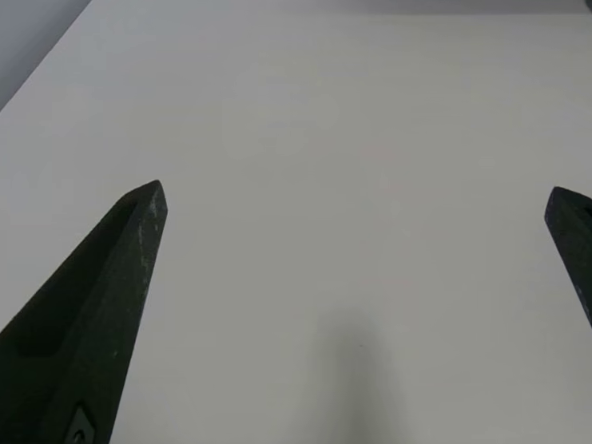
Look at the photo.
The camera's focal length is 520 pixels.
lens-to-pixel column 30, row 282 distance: 9.3 inches
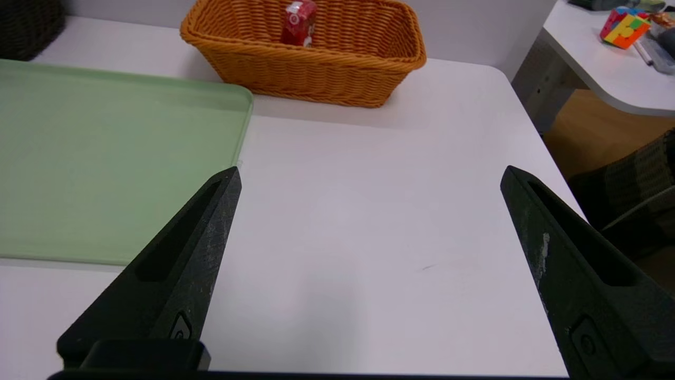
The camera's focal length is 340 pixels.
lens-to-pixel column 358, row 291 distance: 11.7 inches
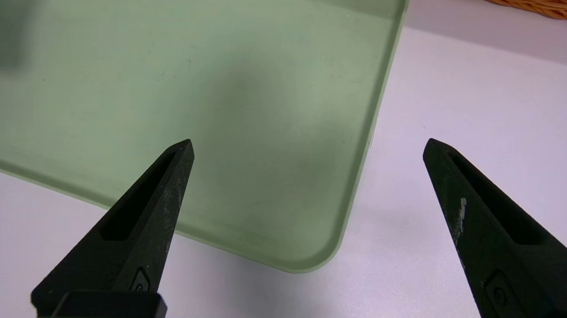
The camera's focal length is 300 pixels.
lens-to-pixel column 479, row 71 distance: 10.0 inches
